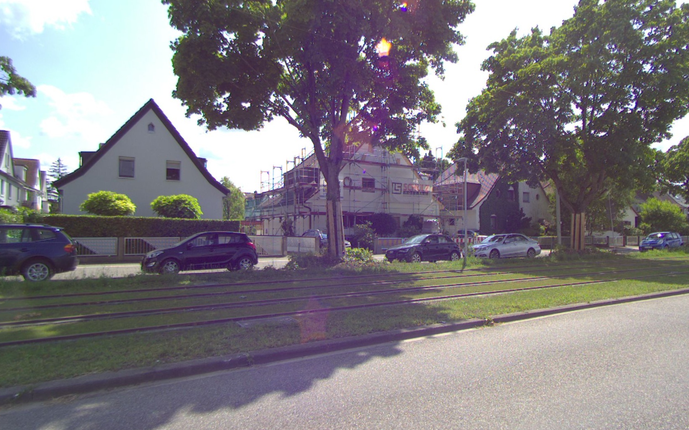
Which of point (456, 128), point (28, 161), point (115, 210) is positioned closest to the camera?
point (115, 210)

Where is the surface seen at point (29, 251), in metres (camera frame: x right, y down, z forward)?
(-8.94, 1.01, 11.82)

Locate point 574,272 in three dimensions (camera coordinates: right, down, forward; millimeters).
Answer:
(7831, 1881, 13825)

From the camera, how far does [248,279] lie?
1161 cm

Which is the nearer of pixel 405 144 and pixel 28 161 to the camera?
pixel 405 144

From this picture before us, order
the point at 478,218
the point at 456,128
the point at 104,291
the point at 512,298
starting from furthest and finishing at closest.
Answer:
the point at 478,218
the point at 456,128
the point at 104,291
the point at 512,298

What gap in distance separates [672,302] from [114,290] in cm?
1205

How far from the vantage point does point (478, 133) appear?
29517 mm

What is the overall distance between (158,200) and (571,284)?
20154 millimetres

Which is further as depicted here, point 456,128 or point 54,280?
point 456,128

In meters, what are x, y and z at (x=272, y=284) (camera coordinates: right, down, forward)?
(-1.83, 1.71, 10.46)

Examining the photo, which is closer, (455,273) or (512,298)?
(512,298)

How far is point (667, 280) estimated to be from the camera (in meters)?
10.9

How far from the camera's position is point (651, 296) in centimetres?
886

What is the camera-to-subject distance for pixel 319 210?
30423 mm

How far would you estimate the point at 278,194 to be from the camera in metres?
38.0

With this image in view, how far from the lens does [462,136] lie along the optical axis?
2860 cm

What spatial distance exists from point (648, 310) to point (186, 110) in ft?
47.9

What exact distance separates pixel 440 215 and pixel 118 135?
25.9m

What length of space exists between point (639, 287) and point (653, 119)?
16.4 metres

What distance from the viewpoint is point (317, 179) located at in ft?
99.8

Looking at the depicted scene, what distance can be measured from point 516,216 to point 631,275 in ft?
94.6

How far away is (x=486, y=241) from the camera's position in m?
21.1
